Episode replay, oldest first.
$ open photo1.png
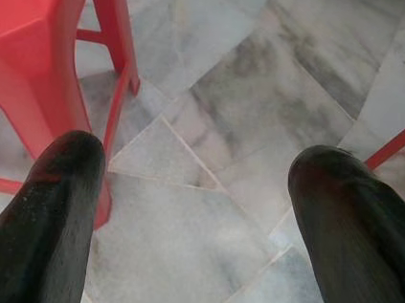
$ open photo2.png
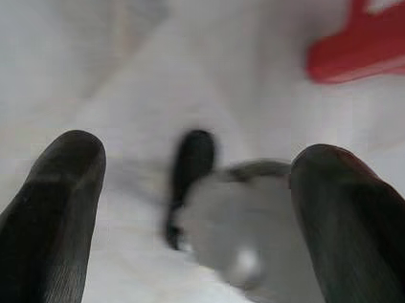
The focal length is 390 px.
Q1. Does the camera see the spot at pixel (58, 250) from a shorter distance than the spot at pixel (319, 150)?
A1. yes

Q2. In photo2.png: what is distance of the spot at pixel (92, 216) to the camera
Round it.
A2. about 10cm

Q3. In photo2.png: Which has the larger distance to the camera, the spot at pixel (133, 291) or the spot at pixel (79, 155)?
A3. the spot at pixel (133, 291)

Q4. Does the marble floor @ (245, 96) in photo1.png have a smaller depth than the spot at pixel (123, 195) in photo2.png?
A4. no

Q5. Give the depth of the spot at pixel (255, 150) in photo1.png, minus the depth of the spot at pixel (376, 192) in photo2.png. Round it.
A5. 71cm

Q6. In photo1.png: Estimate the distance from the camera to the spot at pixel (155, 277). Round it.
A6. about 66cm

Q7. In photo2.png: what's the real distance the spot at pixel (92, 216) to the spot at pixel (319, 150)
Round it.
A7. about 6cm

